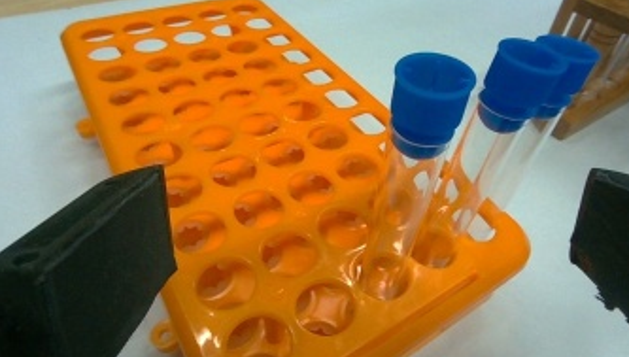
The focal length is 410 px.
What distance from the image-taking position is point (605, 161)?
0.846 feet

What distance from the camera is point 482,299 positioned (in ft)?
0.475

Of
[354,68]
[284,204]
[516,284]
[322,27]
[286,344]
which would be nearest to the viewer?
[286,344]

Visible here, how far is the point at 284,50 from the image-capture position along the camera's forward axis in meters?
0.235

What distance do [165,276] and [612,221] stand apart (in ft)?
0.293

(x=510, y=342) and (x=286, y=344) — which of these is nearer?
(x=286, y=344)

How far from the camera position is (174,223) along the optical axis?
0.146m

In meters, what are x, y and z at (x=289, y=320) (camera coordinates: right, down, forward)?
(-0.007, 0.042, 0.124)

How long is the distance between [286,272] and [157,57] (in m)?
0.147

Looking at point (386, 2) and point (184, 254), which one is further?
point (386, 2)

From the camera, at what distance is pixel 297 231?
147 millimetres

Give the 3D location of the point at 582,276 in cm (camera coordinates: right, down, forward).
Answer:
(13.3, 4.9, 19.7)

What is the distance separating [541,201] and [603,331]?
7.7cm

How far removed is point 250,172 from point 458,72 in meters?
0.105

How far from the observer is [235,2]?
274 mm

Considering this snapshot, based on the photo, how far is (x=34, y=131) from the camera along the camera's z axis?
0.246 m

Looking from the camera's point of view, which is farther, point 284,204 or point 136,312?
point 284,204

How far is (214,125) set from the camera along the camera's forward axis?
0.185 metres

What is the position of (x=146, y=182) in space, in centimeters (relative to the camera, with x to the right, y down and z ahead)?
(-3.2, 0.1, 8.0)

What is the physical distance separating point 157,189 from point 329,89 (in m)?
0.142

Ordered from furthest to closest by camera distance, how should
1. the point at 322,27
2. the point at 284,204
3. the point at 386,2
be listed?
the point at 386,2
the point at 322,27
the point at 284,204

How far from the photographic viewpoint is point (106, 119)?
0.183 metres

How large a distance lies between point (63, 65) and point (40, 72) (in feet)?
0.049
